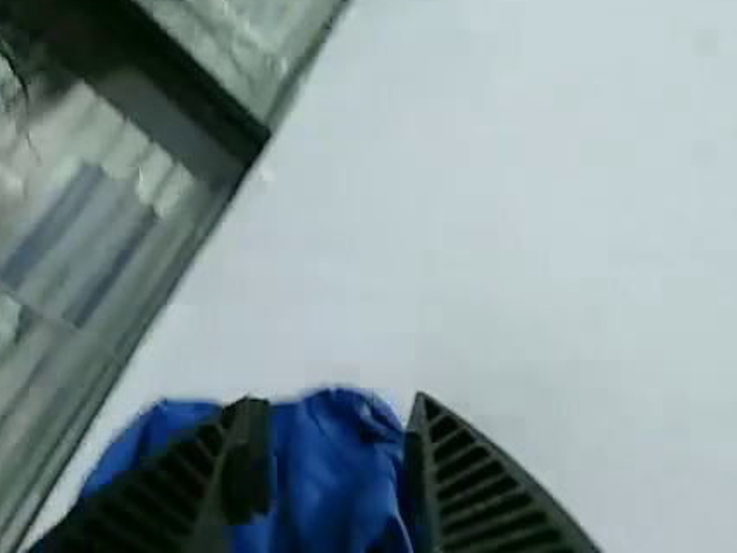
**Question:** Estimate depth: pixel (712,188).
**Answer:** ~29.7 centimeters.

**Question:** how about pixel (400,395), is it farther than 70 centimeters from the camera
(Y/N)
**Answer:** N.

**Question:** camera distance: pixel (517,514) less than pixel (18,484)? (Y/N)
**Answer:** Y.

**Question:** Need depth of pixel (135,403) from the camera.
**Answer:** ~44.0 centimeters.

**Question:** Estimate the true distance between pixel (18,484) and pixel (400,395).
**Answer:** ~30.8 centimeters.

